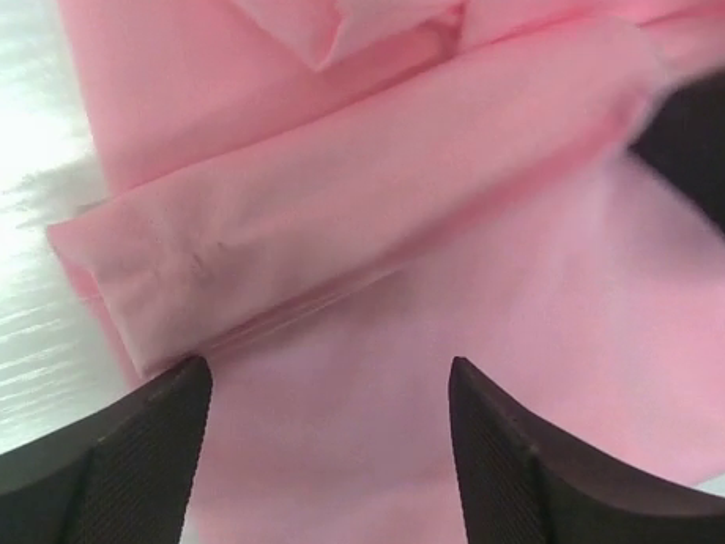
1. Along the camera's optical axis, how much farther is pixel 618,147 than pixel 100,216? Give it in centimeters. Leave out the unit.
2.6
2. Along the camera's optical axis, how much farther is pixel 10,421 than pixel 152,418? Give it in centimeters. Leave out the unit.
5.6
3. What is the depth value of pixel 101,186? Give it in centimeters. Leave out the unit.
16.0
4. What's the depth to pixel 397,205? Give it in centimeters. Leave out the unit.
16.0
5. Estimate the distance between the camera and pixel 62,325. Give it in centimeters. Leave out the unit.
16.3
6. I'm wondering how far pixel 100,216 is from pixel 10,421. Give it in centimeters. Leave out the unit.
6.3
